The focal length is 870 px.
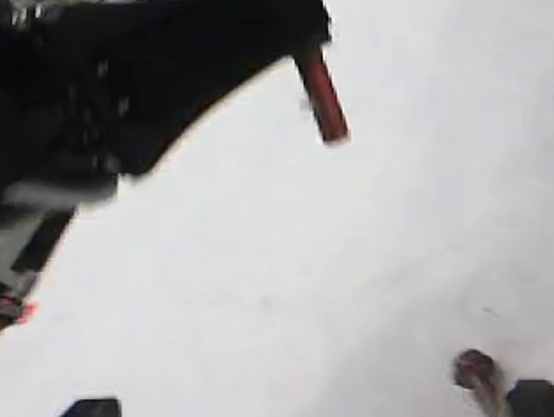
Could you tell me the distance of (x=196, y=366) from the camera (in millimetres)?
558

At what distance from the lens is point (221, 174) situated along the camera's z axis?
26.85 inches

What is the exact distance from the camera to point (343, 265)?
51.3 cm

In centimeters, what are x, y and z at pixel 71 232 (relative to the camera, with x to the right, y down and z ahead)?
(-19.2, 2.2, 81.9)

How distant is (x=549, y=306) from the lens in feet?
1.296

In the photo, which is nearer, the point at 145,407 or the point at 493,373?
the point at 493,373

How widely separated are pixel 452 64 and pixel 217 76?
0.340m

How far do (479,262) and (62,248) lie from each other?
48.0 centimetres

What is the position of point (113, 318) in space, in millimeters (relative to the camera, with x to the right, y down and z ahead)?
(-125, 84, 668)

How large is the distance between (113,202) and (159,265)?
0.150m

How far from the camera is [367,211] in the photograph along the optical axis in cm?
52.8

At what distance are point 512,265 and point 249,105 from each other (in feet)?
1.124

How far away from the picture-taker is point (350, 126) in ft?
1.947

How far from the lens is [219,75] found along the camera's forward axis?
0.244 meters

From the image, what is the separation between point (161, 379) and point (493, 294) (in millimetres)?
251

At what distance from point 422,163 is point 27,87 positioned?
32.1cm

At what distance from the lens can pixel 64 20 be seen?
0.234m

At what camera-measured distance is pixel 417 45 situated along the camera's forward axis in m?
0.594

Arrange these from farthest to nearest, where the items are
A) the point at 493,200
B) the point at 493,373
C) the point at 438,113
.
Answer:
1. the point at 438,113
2. the point at 493,200
3. the point at 493,373

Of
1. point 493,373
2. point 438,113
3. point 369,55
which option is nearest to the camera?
point 493,373

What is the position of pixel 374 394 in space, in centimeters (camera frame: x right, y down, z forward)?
(4.9, 9.4, 43.8)

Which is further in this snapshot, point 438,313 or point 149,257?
point 149,257
